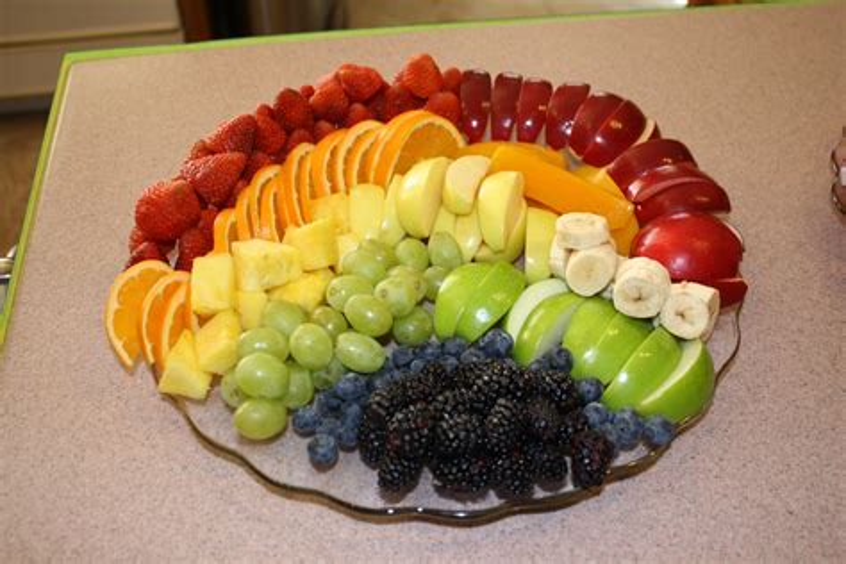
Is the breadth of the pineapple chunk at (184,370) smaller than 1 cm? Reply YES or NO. NO.
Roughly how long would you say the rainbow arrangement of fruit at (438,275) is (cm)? Approximately 36.7 cm.
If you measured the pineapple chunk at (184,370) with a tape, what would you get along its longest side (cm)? Probably 3.7 cm.
